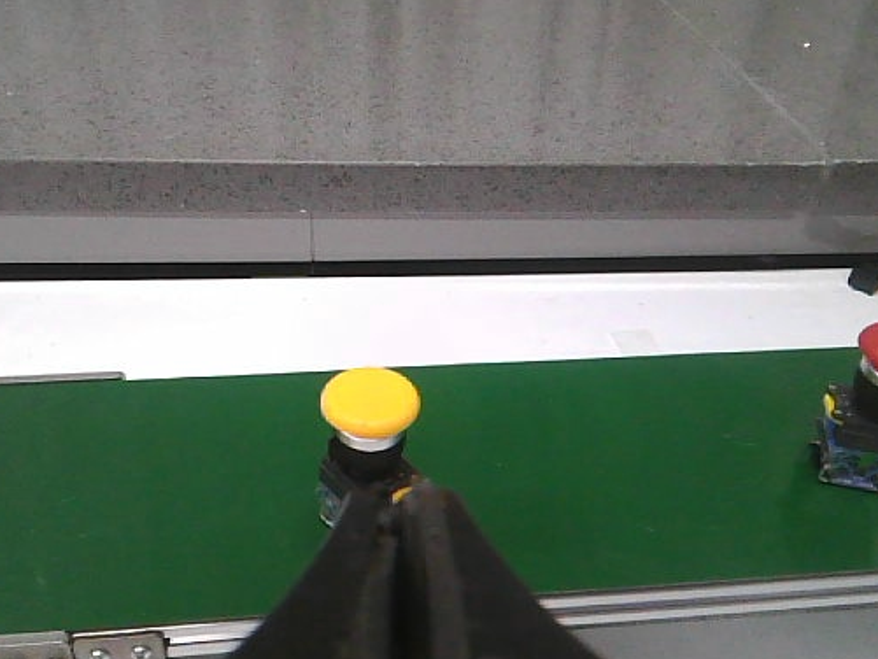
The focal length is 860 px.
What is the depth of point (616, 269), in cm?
66.8
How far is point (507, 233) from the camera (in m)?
0.643
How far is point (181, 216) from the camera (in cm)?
60.9
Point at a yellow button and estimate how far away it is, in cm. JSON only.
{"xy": [365, 402], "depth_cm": 34.0}
